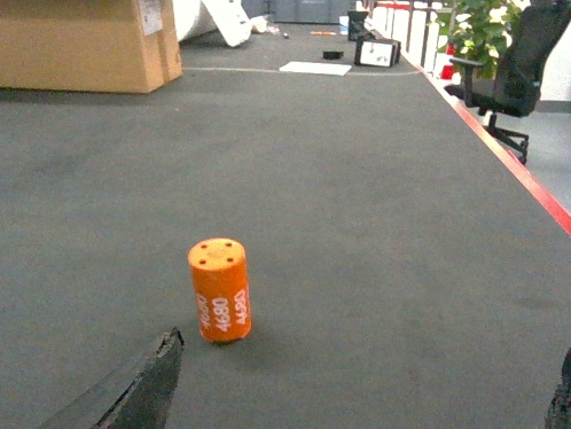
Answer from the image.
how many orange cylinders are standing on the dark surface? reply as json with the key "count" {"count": 1}
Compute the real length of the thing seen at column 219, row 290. about 88 mm
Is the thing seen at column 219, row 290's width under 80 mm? yes
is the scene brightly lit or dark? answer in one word bright
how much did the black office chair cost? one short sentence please can't tell the chair's price from a photo.
